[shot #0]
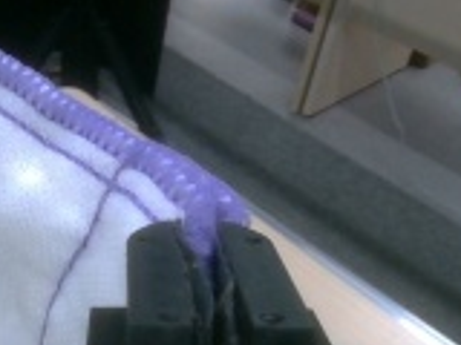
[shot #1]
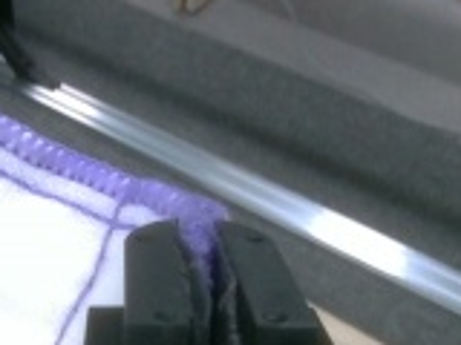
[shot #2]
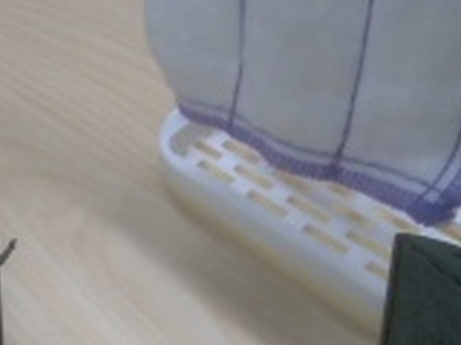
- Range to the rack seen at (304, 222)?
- 0.28 m
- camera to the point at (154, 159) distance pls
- 0.33 m
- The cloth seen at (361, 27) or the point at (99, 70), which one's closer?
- the cloth seen at (361, 27)
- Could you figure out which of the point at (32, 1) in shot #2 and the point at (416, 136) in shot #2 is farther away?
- the point at (32, 1) in shot #2
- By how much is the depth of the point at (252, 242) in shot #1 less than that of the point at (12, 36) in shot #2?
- 0.33 m
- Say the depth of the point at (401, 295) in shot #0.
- 1.44 m
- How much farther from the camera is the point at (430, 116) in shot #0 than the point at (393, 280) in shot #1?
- 0.84 m
